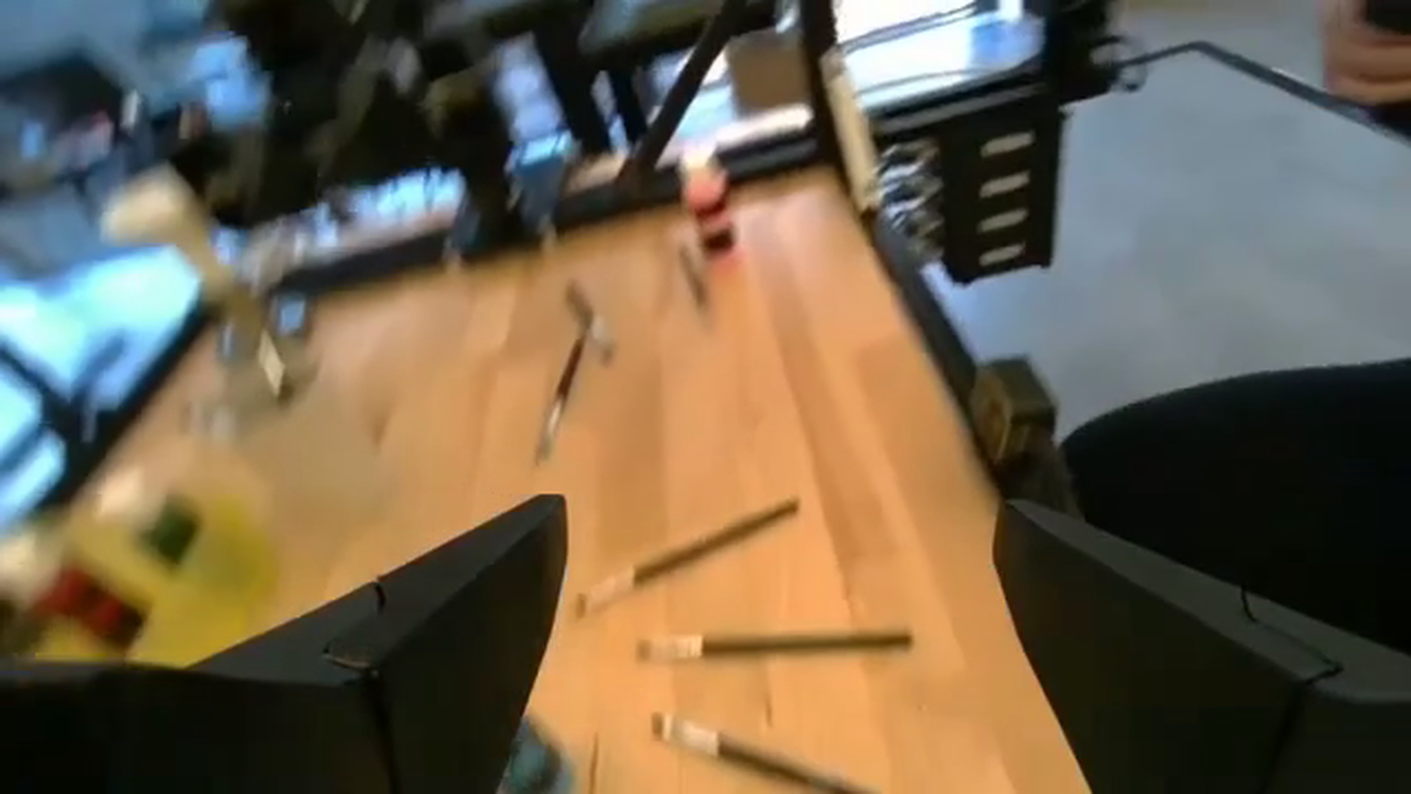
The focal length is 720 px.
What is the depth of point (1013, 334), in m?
1.806
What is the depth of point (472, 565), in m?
0.079
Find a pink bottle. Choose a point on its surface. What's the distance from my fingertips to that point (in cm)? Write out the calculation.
Where the fingertips would meet: pixel (778, 528), depth ≈ 11.0 cm
Pink bottle: pixel (702, 175), depth ≈ 58.8 cm
Ahead = object depth − fingertip depth = 58.8 − 11.0 = 47.8 cm
Right of the fingertips ≈ -1.8 cm
Down from the fingertips ≈ -20.8 cm
Total distance = √(ahead² + right² + down²) = √(47.8² + (-1.8)² + (-20.8)²) = 52.2 cm
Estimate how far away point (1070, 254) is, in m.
1.988
